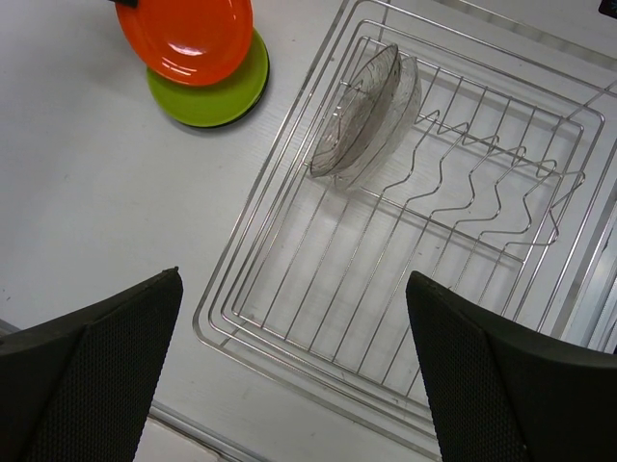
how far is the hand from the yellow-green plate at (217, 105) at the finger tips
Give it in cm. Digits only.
38
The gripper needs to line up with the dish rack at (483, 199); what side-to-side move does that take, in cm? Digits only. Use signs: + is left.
-21
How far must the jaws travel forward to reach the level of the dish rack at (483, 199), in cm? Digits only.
24
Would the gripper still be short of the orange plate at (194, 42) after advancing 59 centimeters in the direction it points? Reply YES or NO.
NO
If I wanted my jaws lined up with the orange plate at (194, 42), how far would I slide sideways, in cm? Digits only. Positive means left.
13
